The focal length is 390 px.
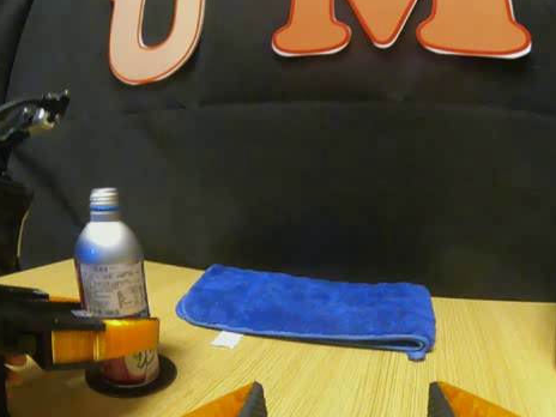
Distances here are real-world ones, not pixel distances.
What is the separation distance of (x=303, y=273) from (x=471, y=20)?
1.616 ft

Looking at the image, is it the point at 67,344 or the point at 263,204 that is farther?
the point at 263,204

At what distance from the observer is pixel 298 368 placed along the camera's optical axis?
348 mm

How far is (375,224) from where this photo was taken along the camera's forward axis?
1.739 ft

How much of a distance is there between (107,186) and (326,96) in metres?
0.497

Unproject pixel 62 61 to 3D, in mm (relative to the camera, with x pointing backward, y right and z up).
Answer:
(-750, -531, 396)

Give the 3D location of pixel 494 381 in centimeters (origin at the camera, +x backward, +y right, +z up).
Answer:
(-28.6, 20.0, -18.9)

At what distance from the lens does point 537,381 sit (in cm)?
26.8

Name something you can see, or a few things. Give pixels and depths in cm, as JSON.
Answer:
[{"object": "folded blue towel", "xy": [308, 308], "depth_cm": 46.1}]

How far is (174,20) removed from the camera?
1.961ft

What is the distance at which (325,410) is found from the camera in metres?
0.274

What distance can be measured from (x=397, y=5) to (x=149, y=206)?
569mm

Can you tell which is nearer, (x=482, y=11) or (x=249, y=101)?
(x=482, y=11)

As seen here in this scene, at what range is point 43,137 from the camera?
0.822 meters

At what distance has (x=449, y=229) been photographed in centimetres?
48.7

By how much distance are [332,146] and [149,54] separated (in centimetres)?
40.9

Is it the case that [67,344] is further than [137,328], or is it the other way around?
[137,328]

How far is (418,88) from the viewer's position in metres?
0.459
